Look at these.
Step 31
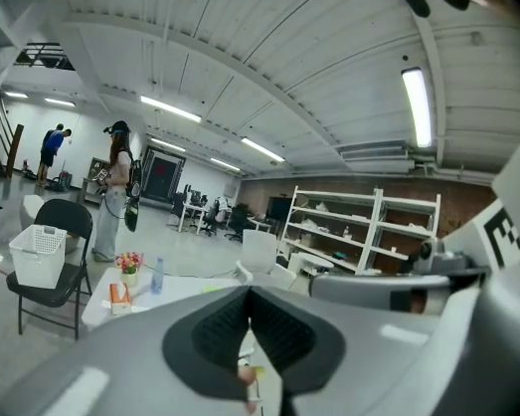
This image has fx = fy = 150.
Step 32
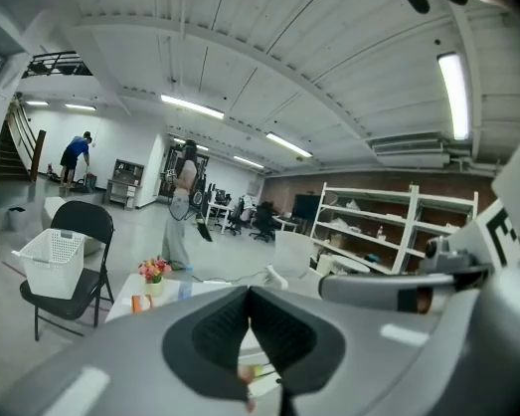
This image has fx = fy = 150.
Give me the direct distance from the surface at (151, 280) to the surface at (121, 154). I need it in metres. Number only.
4.63
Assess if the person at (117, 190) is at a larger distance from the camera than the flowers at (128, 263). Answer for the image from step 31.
Yes.
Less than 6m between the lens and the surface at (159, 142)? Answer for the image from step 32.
Yes.
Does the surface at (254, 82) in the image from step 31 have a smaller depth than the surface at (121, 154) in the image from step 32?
Yes.
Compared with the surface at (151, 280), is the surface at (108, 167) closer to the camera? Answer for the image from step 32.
No.
